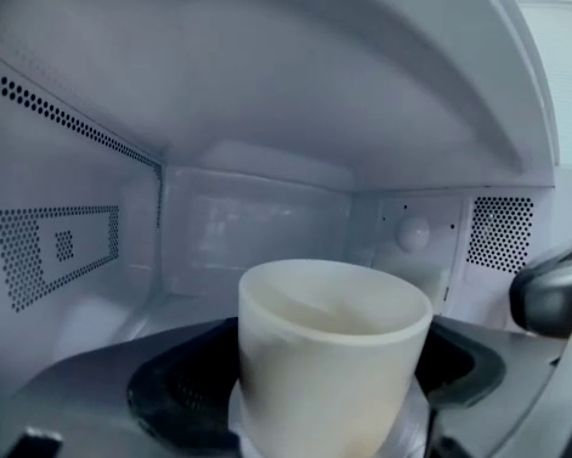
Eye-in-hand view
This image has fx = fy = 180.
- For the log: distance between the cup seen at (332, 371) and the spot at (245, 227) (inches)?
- I'd say 8.9 inches.
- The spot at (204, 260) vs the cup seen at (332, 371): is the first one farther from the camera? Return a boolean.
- true
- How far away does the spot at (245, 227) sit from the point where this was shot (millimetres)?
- The camera is 264 millimetres from the spot at (245, 227).
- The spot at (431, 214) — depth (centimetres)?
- 14.6 centimetres.
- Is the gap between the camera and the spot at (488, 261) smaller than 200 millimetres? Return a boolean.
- true
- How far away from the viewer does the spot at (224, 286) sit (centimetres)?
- It's 26.3 centimetres away.
